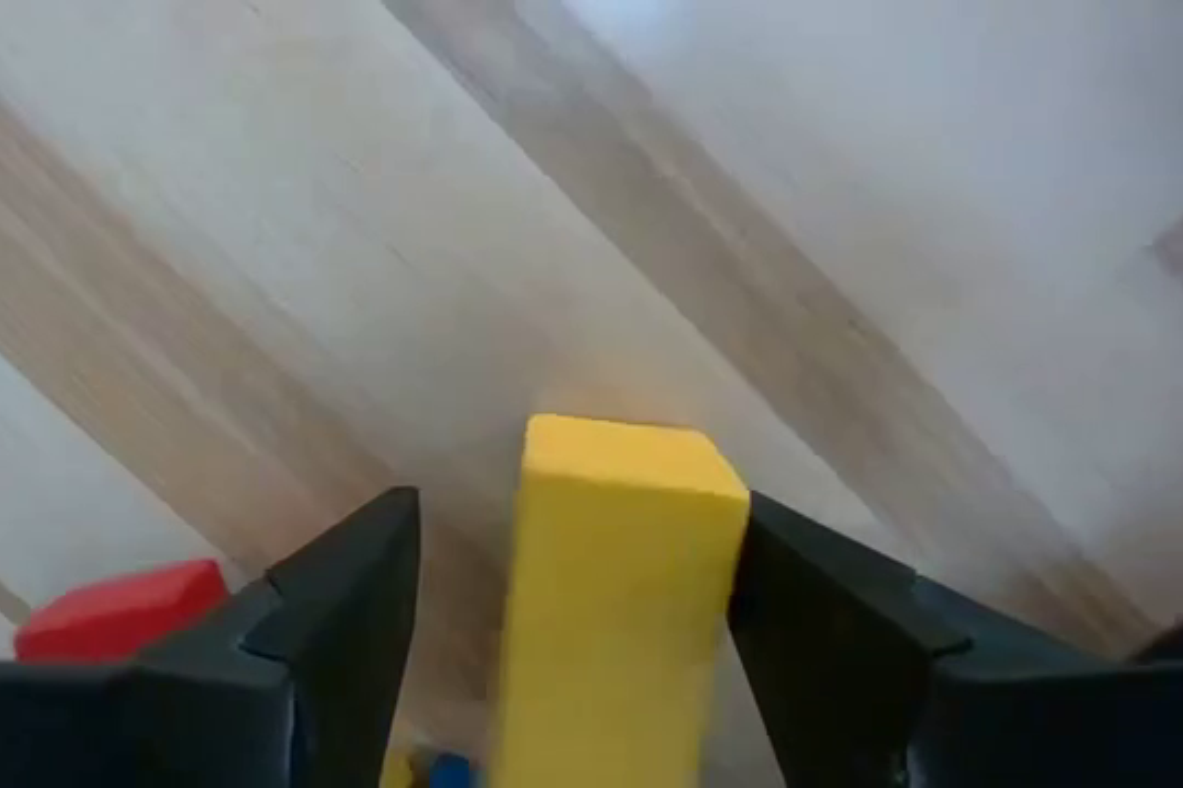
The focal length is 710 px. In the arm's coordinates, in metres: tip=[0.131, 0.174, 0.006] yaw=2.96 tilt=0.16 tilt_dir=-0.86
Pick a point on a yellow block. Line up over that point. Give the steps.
Yellow block: at (629, 570)
Where the gripper would land: (566, 519)
Gap right in the image ≈ 0.009 m
Gap up in the image ≈ 0.001 m
Image right, in the arm's axes = (cos(yaw), sin(yaw)) = (cos(2.96), sin(2.96)) = (-0.984, 0.181)
Image up, in the arm's axes = (-sin(yaw), cos(yaw)) = (-0.181, -0.984)
Move = gap right · image right + gap up · image up = 0.009 · (-0.984, 0.181) + 0.001 · (-0.181, -0.984) = (-0.009, 0.001) m
Goal = tip + move = (0.131, 0.174) + (-0.009, 0.001) = (0.122, 0.175) m
Length of the move = √((-0.009)² + 0.001²) = 0.009 m
Already lined up (within 0.02 m)? 0.009 < 0.02, so yes
